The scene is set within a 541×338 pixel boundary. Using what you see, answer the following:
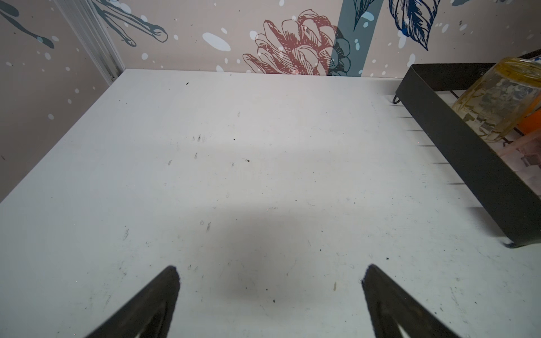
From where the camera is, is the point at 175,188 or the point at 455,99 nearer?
the point at 175,188

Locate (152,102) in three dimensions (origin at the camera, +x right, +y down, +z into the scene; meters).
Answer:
(-0.239, -0.119, 0.388)

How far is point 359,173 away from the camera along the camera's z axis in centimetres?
29.1

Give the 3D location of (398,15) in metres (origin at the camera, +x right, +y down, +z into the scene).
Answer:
(0.280, -0.302, 0.411)

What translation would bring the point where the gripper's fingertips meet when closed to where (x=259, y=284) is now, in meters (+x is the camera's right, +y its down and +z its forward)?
(-0.010, 0.069, 0.110)

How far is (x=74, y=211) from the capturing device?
24.8cm

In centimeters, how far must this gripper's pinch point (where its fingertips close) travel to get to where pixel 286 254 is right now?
13.8

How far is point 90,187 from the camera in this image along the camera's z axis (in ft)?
0.89

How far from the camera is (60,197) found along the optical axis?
259 mm

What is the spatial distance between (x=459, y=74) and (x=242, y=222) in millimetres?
514

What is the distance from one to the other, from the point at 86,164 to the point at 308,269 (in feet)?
1.16

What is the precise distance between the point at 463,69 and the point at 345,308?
1.601 feet

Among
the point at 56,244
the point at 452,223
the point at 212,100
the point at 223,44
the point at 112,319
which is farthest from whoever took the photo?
the point at 223,44

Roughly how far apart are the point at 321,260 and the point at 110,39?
2.041ft

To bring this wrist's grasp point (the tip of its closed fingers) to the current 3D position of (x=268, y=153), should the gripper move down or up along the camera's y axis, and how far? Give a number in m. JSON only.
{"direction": "up", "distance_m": 0.069}

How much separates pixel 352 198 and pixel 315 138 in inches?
4.62

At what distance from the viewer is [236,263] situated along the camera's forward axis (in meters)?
0.21

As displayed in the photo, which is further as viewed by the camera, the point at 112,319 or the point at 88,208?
the point at 88,208

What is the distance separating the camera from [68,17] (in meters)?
0.39

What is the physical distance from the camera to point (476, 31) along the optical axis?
1.399ft

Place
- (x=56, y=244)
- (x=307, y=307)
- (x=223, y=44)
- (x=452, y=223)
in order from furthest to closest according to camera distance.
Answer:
1. (x=223, y=44)
2. (x=452, y=223)
3. (x=56, y=244)
4. (x=307, y=307)

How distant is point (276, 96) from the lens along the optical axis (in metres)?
0.41

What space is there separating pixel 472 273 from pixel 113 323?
0.32m

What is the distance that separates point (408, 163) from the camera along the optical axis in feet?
1.00

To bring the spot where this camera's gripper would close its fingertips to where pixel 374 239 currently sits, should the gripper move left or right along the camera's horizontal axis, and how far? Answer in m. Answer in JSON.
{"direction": "right", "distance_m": 0.130}

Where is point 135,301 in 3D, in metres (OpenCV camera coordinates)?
(-0.050, 0.048, 0.071)
